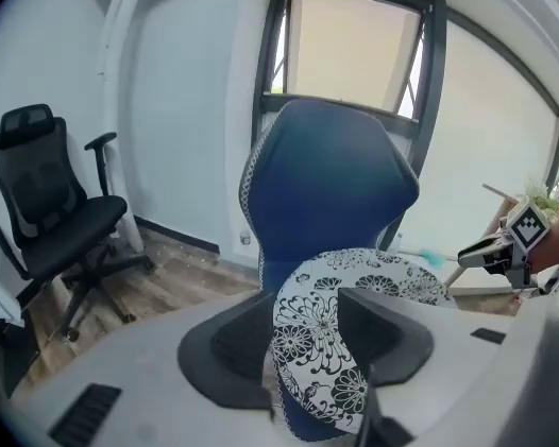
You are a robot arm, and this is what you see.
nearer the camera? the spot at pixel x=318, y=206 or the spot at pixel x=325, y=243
The spot at pixel x=318, y=206.

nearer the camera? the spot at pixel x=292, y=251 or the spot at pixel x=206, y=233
The spot at pixel x=292, y=251.

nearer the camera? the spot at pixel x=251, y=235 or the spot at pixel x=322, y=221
The spot at pixel x=322, y=221.

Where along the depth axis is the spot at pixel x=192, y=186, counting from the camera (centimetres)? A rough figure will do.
Around 79 centimetres.

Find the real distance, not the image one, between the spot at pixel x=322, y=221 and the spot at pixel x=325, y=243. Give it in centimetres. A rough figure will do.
Around 7 centimetres.

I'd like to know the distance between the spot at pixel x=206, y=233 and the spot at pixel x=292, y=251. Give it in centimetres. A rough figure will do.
Around 71 centimetres.

